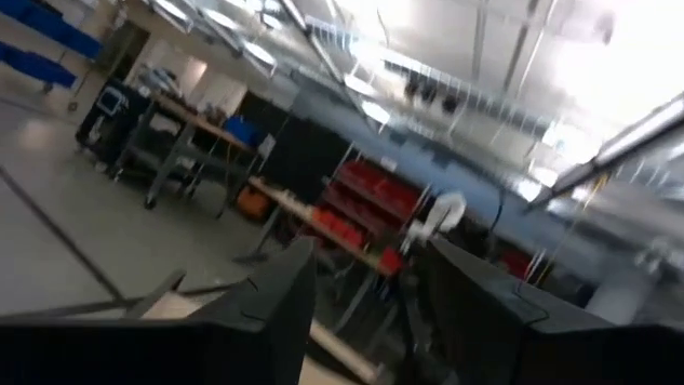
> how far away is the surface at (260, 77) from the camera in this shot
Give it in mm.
5123 millimeters
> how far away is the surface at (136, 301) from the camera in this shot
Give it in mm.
2139 millimeters
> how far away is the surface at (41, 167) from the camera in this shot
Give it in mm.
3079 millimeters
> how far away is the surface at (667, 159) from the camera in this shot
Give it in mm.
2909 millimeters
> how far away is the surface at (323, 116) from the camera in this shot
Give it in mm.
5122 millimeters
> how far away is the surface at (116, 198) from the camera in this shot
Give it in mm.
3368 millimeters
